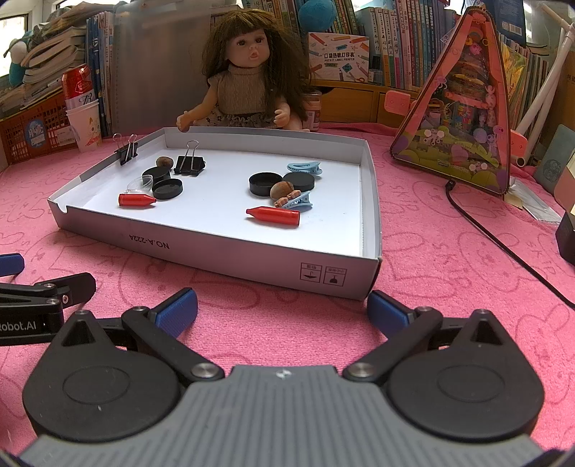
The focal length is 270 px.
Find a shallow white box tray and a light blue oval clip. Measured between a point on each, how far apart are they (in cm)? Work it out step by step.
Shallow white box tray: pixel (344, 200), depth: about 25.7 cm
Light blue oval clip: pixel (310, 167), depth: about 28.8 cm
Offset across the image: about 4.9 cm
Depth offset = 28.8 - 25.7 = 3.1 cm
Total distance = sqrt(offset across the image^2 + depth offset^2) = sqrt(4.9^2 + 3.1^2) = 5.8 cm
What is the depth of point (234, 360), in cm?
12.8
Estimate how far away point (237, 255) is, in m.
0.155
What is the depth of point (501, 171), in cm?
27.0
